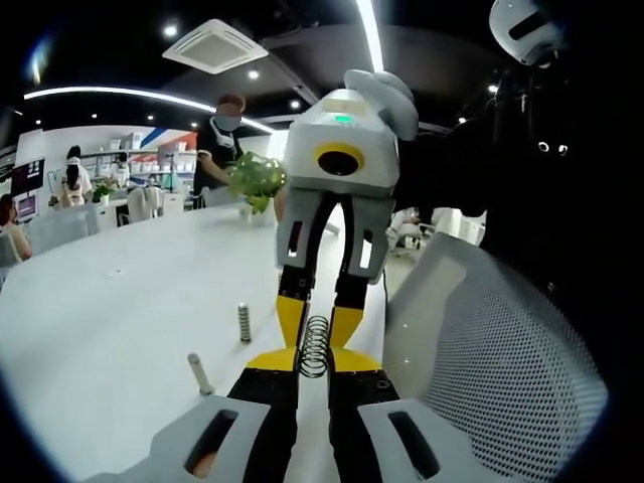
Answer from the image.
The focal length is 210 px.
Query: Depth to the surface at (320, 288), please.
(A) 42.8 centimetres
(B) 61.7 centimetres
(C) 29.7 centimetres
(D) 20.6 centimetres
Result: (A) 42.8 centimetres
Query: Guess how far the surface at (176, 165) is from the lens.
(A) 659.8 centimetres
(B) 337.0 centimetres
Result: (B) 337.0 centimetres
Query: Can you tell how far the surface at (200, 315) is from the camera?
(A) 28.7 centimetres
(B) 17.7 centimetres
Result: (A) 28.7 centimetres
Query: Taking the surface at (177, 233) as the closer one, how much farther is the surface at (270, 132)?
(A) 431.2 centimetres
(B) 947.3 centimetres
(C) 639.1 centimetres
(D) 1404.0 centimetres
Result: (A) 431.2 centimetres
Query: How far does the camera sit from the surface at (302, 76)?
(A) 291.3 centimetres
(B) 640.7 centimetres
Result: (A) 291.3 centimetres
